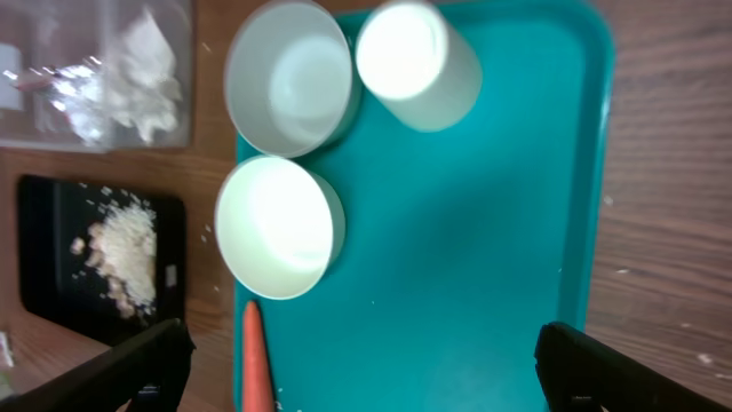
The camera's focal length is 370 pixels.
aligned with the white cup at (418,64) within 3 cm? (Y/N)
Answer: N
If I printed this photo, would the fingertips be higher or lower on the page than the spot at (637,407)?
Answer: higher
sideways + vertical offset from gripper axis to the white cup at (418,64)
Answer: right: 3.0 cm, up: 5.6 cm
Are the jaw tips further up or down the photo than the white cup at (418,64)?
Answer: down
